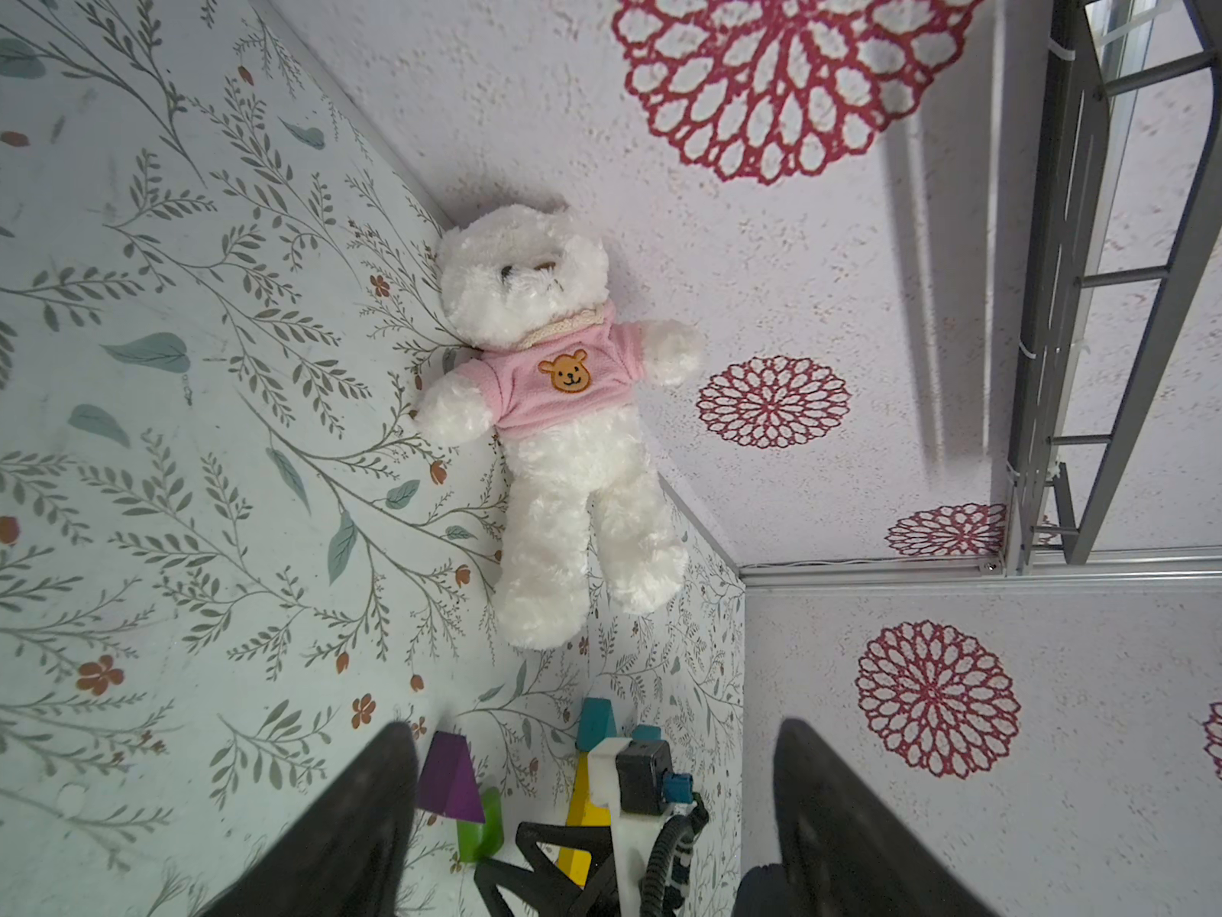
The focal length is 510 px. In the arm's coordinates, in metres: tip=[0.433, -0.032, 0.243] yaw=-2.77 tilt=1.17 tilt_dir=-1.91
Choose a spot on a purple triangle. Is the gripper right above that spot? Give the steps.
Purple triangle: pixel (447, 797)
Where the gripper would land: (604, 743)
Error right in the image ≈ 0.158 m, after correcting for the viewing angle (in raw pixels, the point is left of the landing spot)
Error up in the image ≈ -0.073 m
Image right, in the arm's axes = (cos(yaw), sin(yaw)) = (cos(-2.77), sin(-2.77)) = (-0.932, -0.363)
Image up, in the arm's axes = (-sin(yaw), cos(yaw)) = (0.363, -0.932)
Move = error right × image right + error up × image up = 0.158 × (-0.932, -0.363) + (-0.073) × (0.363, -0.932) = (-0.174, 0.011) m
Target = tip + move = (0.433, -0.032) + (-0.174, 0.011) = (0.259, -0.021) m
Distance to move = √((-0.174)² + 0.011²) = 0.174 m
Lined up (within 0.02 m)? 0.174 ≥ 0.02, so no
